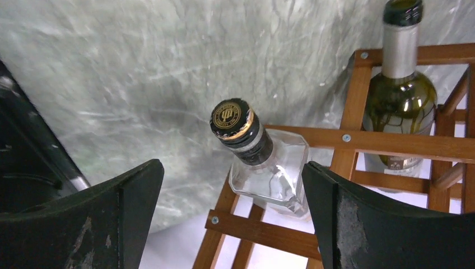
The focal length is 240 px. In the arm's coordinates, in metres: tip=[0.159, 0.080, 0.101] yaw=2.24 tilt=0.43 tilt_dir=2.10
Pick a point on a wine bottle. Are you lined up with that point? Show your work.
Wine bottle: at (269, 151)
Where the gripper would land: (187, 70)
Gap right in the image ~ 0.034 m
Gap up in the image ~ -0.022 m
Image right, in the arm's axes = (cos(yaw), sin(yaw)) = (cos(2.24), sin(2.24)) = (-0.620, 0.784)
Image up, in the arm's axes = (-sin(yaw), cos(yaw)) = (-0.784, -0.620)
Move = gap right * image right + gap up * image up = 0.034 * (-0.620, 0.784) + (-0.022) * (-0.784, -0.620) = (-0.004, 0.040) m
Goal = tip + move = (0.159, 0.080) + (-0.004, 0.040) = (0.155, 0.120) m
Length of the move = sqrt((-0.004)**2 + 0.040**2) = 0.040 m
Lined up (within 0.02 m)? 0.040 >= 0.02, so no
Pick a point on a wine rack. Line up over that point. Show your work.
Wine rack: at (446, 148)
Where the gripper would land: (187, 70)
Gap right in the image ~ 0.176 m
Gap up in the image ~ -0.040 m
Image right, in the arm's axes = (cos(yaw), sin(yaw)) = (cos(2.24), sin(2.24)) = (-0.620, 0.784)
Image up, in the arm's axes = (-sin(yaw), cos(yaw)) = (-0.784, -0.620)
Move = gap right * image right + gap up * image up = 0.176 * (-0.620, 0.784) + (-0.040) * (-0.784, -0.620) = (-0.078, 0.163) m
Goal = tip + move = (0.159, 0.080) + (-0.078, 0.163) = (0.081, 0.243) m
Length of the move = sqrt((-0.078)**2 + 0.163**2) = 0.181 m
Lined up already (within 0.02 m)? 0.181 >= 0.02, so no
